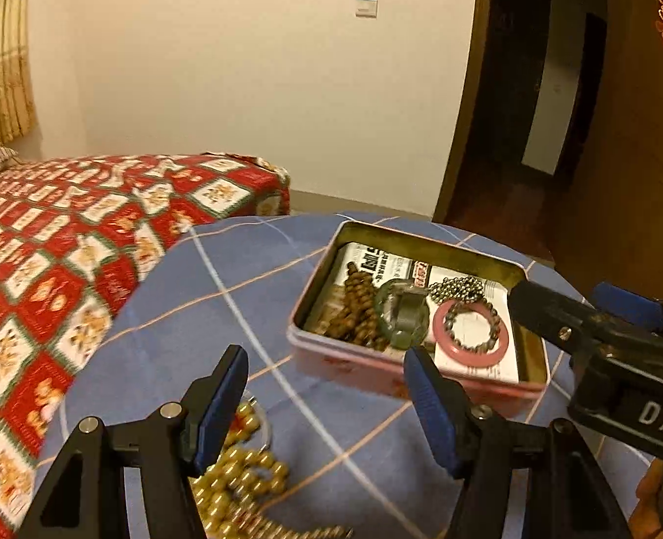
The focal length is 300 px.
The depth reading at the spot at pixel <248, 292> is 271 millimetres.
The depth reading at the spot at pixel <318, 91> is 1148 millimetres.
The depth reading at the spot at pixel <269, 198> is 517 millimetres.
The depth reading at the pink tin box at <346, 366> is 195 millimetres.
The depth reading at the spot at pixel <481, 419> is 67 millimetres.
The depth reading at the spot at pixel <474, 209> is 1755 millimetres.
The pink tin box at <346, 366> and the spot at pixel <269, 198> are 393 millimetres apart.
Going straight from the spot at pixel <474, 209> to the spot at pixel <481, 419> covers 1946 millimetres.
